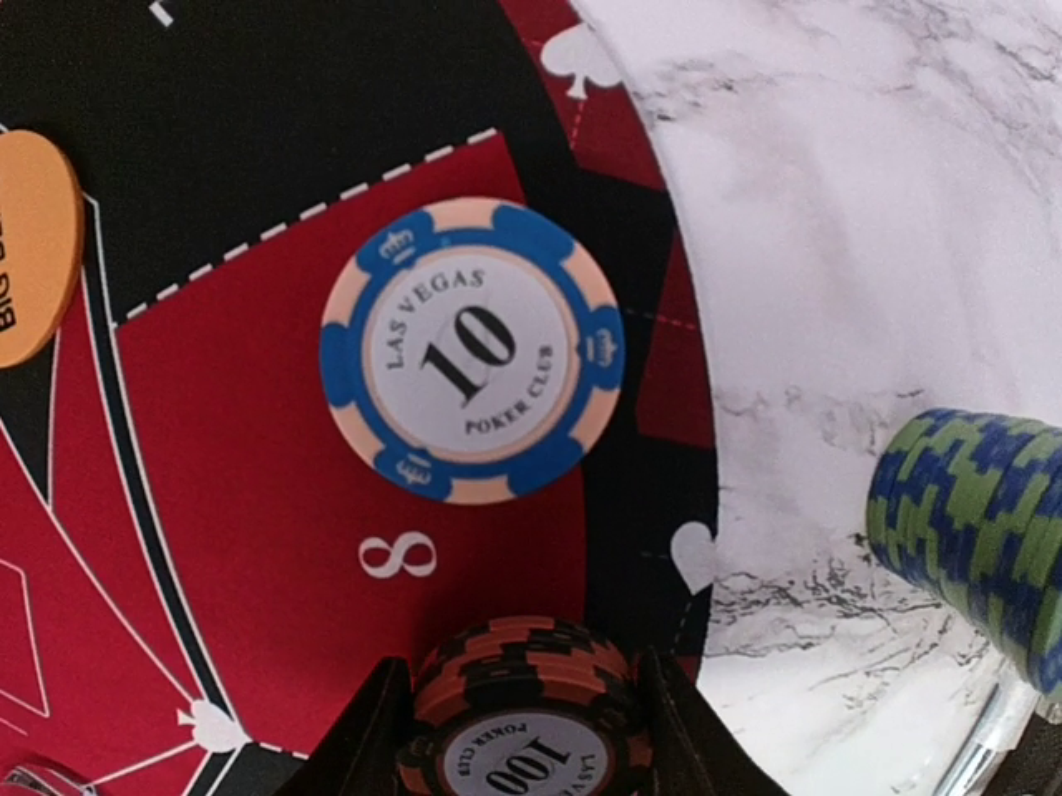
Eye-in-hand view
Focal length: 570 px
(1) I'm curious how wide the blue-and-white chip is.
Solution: 4.0 cm
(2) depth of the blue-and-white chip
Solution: 7.2 cm
